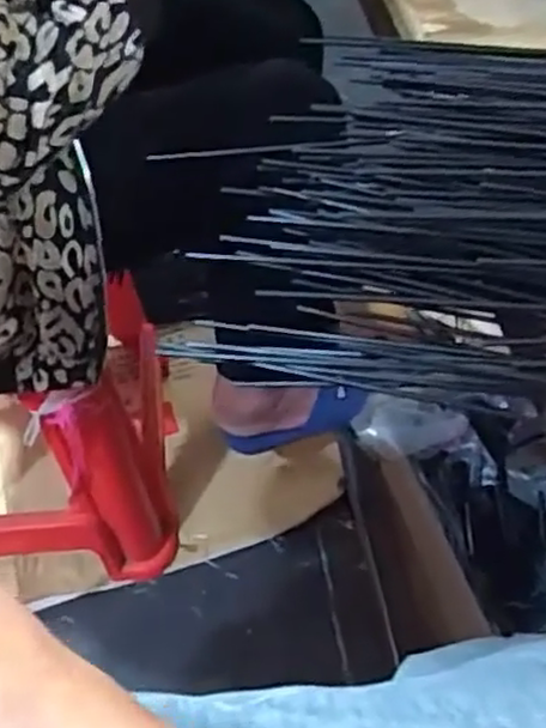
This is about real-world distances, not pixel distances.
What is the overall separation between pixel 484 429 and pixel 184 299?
1.629 ft

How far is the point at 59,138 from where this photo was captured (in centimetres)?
51.2

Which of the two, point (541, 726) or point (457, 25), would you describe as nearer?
point (541, 726)

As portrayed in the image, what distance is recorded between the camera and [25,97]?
18.44 inches

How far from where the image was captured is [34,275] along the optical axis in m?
0.625

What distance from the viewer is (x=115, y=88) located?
542 mm

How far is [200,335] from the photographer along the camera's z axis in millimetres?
1218

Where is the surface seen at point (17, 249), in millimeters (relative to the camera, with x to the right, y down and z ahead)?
(-197, -88, 607)

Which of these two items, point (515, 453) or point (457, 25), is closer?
point (457, 25)

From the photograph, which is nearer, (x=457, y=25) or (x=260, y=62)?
(x=457, y=25)

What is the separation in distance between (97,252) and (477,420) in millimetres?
507

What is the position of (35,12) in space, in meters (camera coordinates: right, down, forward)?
(-0.150, -0.222, 0.488)

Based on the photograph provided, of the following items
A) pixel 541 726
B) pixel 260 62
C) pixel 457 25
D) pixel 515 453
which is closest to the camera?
pixel 541 726

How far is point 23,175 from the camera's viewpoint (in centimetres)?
50.1

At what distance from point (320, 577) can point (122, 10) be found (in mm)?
760

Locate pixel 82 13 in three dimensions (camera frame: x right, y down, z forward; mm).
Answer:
(-122, -223, 492)

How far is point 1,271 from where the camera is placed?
610 millimetres

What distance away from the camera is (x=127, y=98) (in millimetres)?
709

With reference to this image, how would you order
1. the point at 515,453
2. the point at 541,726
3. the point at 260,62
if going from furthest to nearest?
the point at 515,453 → the point at 260,62 → the point at 541,726

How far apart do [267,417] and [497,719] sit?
2.070 ft

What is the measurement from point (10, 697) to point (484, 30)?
0.455m

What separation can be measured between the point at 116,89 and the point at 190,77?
169 mm

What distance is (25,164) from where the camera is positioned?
492mm
